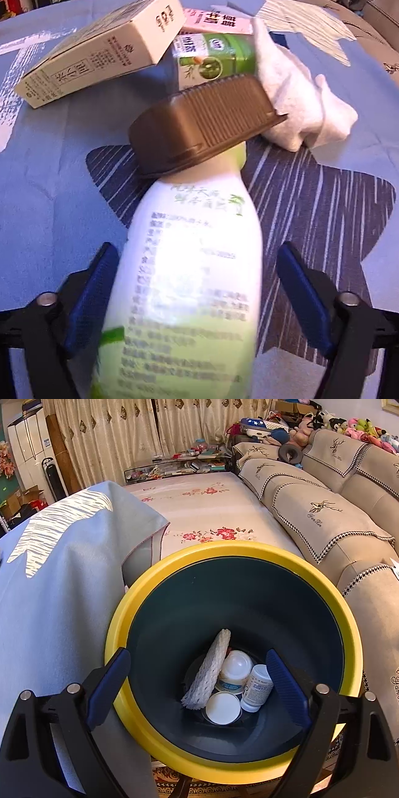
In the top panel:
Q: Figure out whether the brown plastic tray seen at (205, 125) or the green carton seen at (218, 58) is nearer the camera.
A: The brown plastic tray is closer.
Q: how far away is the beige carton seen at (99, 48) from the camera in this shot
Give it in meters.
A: Maybe 0.13m.
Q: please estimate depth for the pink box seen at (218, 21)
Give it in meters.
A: Approximately 0.20m.
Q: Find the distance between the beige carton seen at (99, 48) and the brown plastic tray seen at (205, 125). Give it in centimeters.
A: approx 8cm
